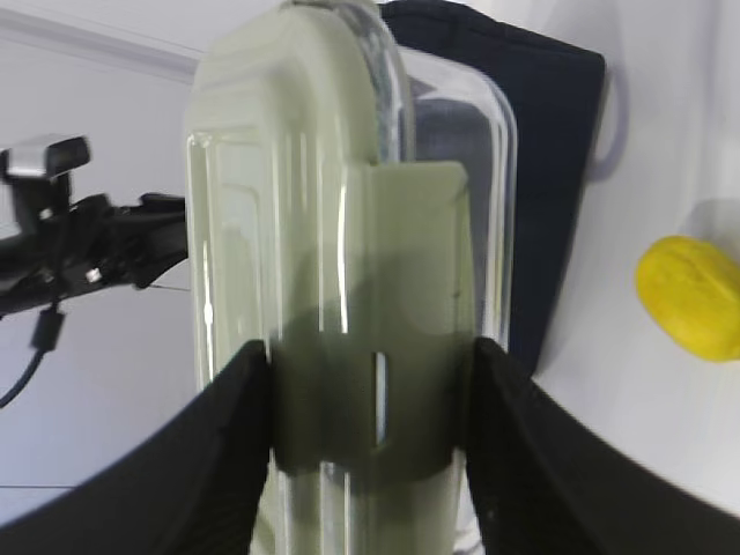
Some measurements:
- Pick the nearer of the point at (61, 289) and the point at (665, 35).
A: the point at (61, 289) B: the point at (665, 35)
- B: the point at (665, 35)
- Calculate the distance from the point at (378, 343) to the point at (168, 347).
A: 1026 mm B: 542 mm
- A: 1026 mm
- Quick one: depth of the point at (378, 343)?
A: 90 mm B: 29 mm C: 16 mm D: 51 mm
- A: 90 mm
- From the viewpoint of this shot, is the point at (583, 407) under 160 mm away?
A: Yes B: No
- B: No
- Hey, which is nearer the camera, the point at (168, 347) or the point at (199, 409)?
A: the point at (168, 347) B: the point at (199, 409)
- B: the point at (199, 409)
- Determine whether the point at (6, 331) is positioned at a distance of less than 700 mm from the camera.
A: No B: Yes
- A: No
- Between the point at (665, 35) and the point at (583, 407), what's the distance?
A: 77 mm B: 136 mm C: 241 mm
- C: 241 mm
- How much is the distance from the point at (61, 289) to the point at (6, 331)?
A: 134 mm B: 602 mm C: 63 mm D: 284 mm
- B: 602 mm
